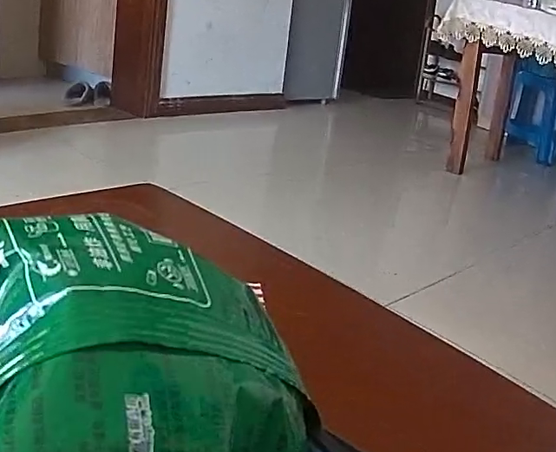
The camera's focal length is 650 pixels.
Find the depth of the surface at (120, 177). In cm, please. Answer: 199.5 centimeters
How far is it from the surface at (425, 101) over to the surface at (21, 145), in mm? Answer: 3218 millimeters
